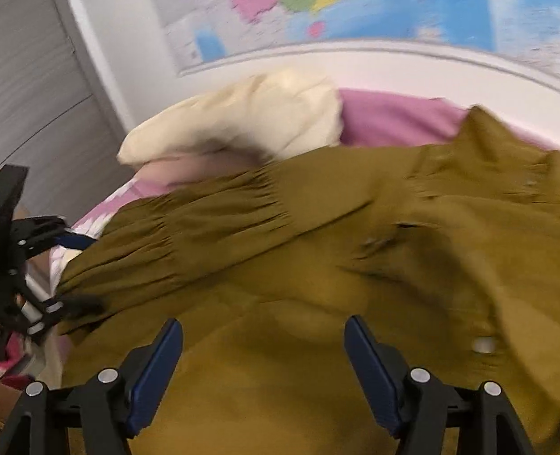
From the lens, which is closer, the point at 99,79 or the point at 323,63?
the point at 323,63

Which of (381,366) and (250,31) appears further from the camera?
(250,31)

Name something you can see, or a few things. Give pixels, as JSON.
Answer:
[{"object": "garment", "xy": [305, 256]}, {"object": "grey door", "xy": [15, 90]}]

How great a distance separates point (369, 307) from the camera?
17.8 centimetres

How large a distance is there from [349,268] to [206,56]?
569 mm

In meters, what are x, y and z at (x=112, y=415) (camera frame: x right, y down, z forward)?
(-0.043, 0.048, 0.048)

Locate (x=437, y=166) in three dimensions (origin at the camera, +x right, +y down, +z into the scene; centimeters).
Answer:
(16.1, -6.5, 24.2)

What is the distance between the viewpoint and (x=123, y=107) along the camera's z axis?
3.394 ft

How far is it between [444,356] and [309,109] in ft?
1.050

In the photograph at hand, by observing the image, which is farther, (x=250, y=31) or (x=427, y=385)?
(x=250, y=31)

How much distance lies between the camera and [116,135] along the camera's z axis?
1.183m

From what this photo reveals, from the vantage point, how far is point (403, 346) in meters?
0.150

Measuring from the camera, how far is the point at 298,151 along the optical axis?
0.950 feet

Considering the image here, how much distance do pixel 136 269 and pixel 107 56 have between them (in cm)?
117.1

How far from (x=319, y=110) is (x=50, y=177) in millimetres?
1339

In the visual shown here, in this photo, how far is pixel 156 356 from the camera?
0.077 metres

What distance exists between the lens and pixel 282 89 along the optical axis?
38.7 centimetres

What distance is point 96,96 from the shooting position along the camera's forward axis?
1033mm
